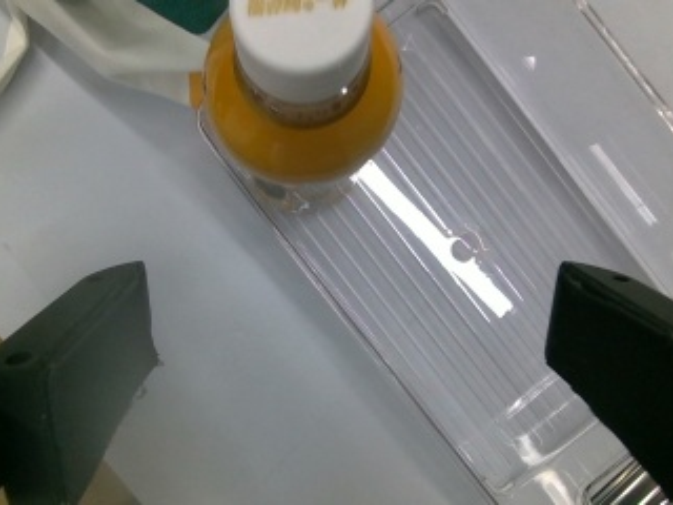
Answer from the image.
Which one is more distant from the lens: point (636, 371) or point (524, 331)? Point (524, 331) is the more distant one.
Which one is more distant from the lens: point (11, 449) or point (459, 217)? Point (459, 217) is the more distant one.
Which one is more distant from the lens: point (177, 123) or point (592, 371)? Point (177, 123) is the more distant one.
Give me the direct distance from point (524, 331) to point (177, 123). 9.2 inches
